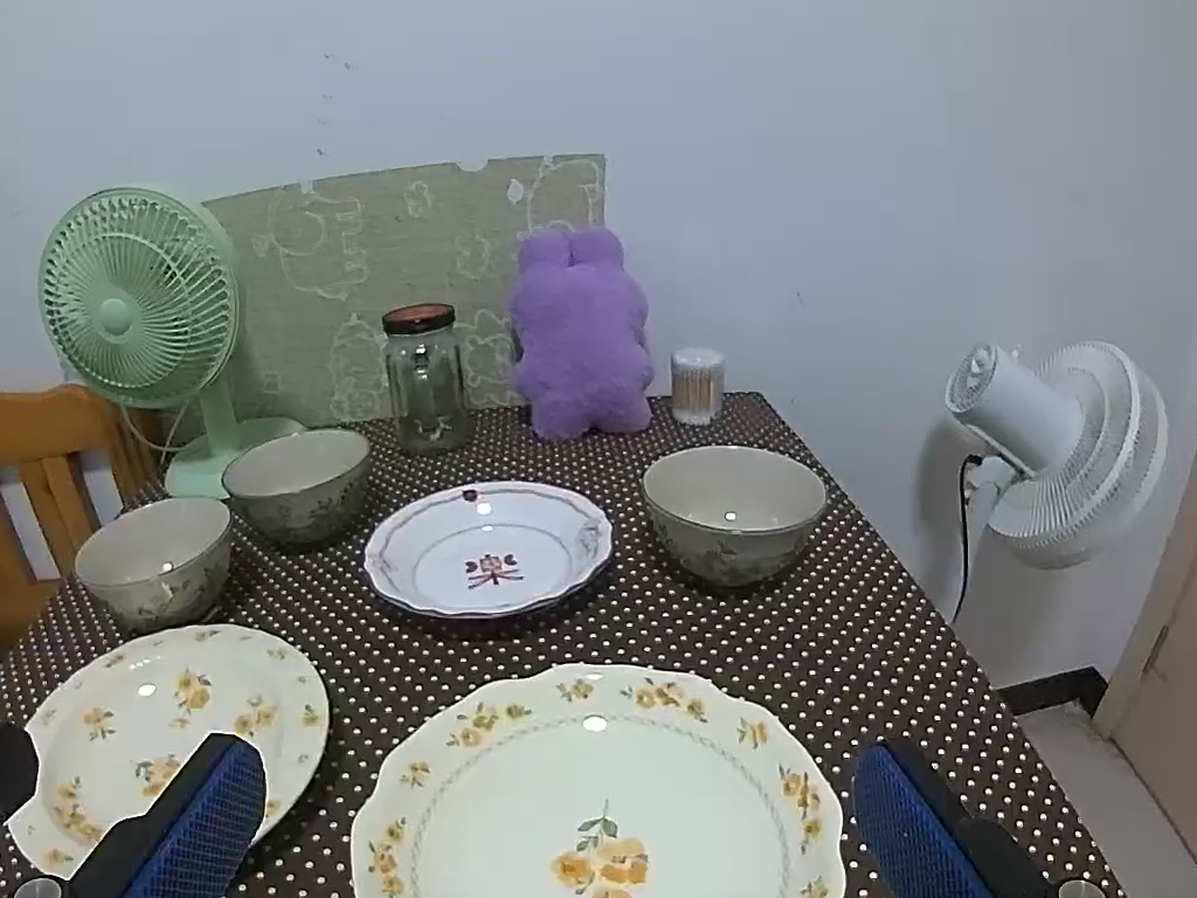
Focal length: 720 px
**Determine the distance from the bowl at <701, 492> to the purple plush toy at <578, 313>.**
Approximately 0.253 metres.

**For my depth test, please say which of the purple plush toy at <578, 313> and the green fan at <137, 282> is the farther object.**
The purple plush toy is farther.

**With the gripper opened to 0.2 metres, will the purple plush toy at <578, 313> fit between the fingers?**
yes

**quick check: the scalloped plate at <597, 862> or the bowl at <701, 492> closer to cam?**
The scalloped plate is nearer the lens.

